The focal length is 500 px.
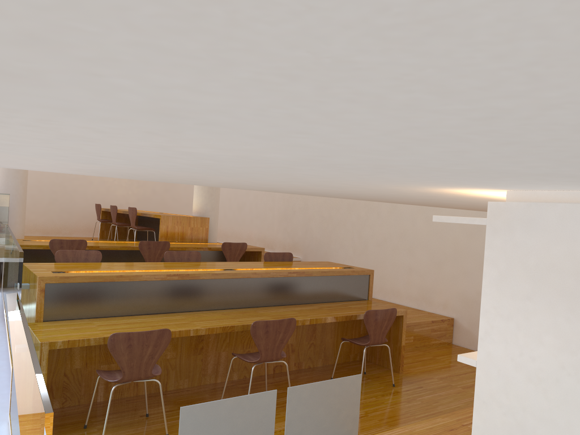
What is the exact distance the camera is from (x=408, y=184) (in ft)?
3.80

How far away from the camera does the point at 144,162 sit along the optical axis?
1038 mm

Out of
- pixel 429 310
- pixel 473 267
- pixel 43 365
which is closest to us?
pixel 43 365

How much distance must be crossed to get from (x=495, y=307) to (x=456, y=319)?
17.3 feet

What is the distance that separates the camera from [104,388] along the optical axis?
366 centimetres

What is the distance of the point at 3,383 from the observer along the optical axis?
12.8 feet

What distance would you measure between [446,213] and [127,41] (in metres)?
6.32

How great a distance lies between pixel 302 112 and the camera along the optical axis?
41 centimetres

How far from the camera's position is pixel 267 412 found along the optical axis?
7.27ft

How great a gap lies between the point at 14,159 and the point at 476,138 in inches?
43.4

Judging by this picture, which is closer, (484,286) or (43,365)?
(484,286)

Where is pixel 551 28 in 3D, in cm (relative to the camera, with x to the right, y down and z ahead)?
(11, -8, 20)

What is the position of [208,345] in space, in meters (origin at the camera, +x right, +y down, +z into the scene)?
(-0.67, 1.05, 4.13)

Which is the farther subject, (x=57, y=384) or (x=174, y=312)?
(x=174, y=312)

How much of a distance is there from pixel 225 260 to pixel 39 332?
15.1ft

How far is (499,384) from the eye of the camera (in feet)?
3.64

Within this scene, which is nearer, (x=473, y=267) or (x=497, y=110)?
(x=497, y=110)

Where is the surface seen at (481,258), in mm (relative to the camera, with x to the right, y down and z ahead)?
(2218, 475, 5811)

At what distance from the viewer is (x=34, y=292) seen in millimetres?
3470

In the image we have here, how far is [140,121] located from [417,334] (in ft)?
18.4

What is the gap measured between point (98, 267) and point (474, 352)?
3486 mm

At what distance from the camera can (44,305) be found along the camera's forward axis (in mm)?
3448

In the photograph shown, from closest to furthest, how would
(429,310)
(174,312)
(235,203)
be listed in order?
1. (174,312)
2. (429,310)
3. (235,203)
